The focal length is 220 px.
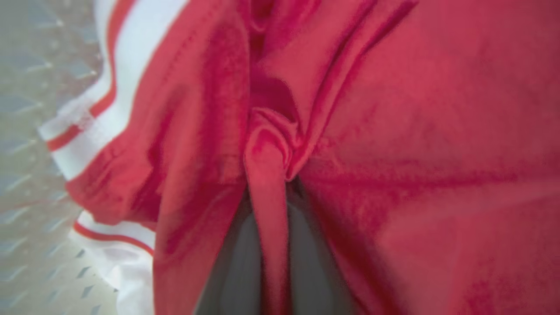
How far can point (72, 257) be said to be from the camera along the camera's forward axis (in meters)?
0.101

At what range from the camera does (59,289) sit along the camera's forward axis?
0.096m

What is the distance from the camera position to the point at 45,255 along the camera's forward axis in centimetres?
9.1

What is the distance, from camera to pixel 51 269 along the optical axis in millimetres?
93
